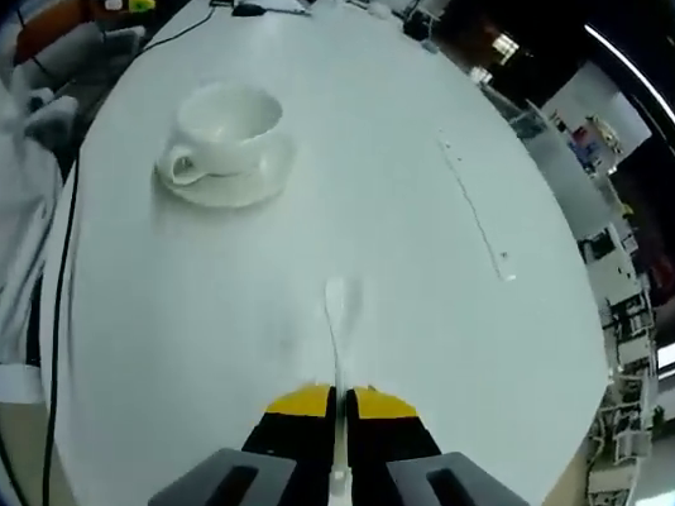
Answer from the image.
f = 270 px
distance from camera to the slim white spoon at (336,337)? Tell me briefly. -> Maybe 222 millimetres.
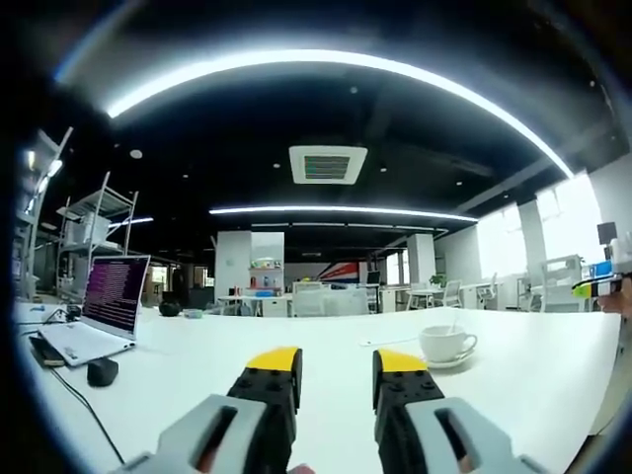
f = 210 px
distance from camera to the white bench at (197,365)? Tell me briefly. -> Maybe 334 millimetres.
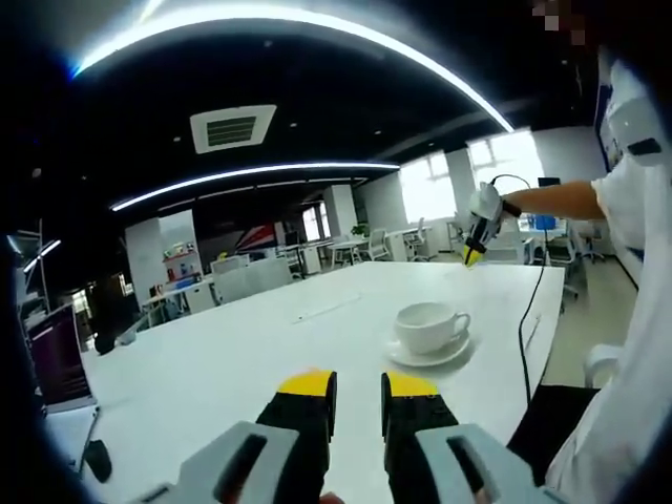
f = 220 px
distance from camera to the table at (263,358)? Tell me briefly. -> Maybe 423 millimetres.
